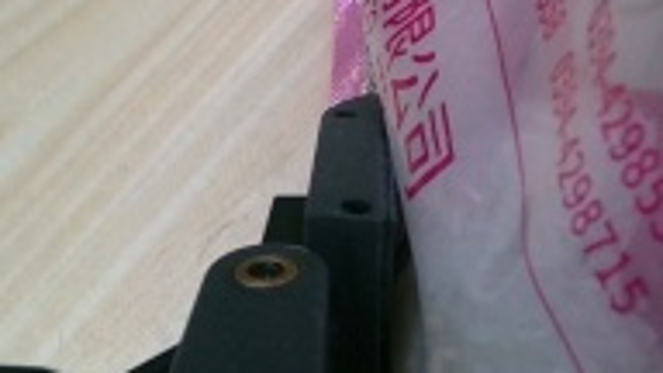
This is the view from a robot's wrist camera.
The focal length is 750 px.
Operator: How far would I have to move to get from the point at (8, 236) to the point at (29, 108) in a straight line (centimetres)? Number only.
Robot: 3.1
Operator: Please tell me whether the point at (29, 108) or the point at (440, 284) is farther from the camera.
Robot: point at (29, 108)
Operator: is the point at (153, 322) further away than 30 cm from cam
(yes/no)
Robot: no
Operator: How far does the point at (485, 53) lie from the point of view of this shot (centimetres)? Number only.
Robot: 8.6
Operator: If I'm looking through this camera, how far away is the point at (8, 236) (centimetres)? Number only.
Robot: 15.1
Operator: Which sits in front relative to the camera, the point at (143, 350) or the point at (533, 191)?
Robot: point at (533, 191)
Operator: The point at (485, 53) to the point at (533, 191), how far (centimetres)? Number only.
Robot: 2.0
